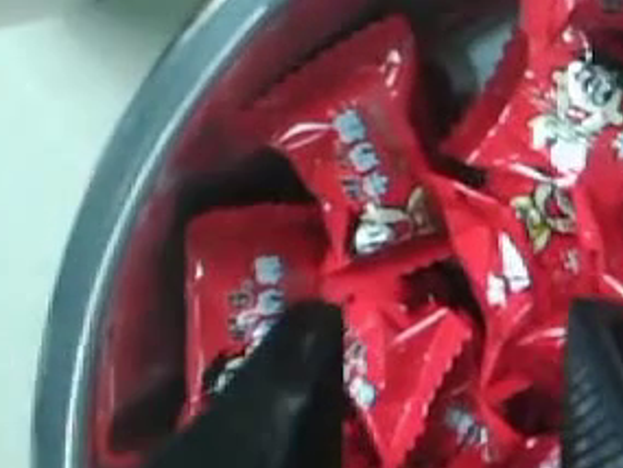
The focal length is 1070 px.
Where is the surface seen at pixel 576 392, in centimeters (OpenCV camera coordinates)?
(2.6, 1.6, 10.8)

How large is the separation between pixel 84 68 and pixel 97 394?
0.203 feet

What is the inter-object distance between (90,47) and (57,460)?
72 mm

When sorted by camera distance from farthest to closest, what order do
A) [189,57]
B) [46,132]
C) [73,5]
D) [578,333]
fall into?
[46,132] → [73,5] → [189,57] → [578,333]

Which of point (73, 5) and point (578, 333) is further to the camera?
point (73, 5)

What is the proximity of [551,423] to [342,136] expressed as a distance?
5.5 cm

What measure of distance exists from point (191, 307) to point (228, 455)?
8.7cm

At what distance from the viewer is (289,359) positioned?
10.3 cm

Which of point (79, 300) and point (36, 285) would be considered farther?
point (36, 285)

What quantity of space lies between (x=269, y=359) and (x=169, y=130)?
6.1cm

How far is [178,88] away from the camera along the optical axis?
0.500 ft

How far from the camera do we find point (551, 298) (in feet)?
0.519

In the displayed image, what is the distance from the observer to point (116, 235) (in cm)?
16.3

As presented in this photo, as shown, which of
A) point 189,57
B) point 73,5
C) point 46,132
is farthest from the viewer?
point 46,132

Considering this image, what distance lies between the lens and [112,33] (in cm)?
19.9

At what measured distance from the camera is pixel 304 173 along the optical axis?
0.555 ft

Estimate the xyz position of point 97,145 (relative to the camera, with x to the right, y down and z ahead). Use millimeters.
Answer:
(-39, -17, 207)

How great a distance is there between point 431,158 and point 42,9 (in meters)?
0.064

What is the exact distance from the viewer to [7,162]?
0.706 feet

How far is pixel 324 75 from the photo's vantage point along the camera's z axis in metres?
0.160

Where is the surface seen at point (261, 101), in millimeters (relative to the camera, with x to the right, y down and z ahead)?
(-8, -20, 161)

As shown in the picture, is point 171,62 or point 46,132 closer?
point 171,62

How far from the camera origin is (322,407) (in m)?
0.104
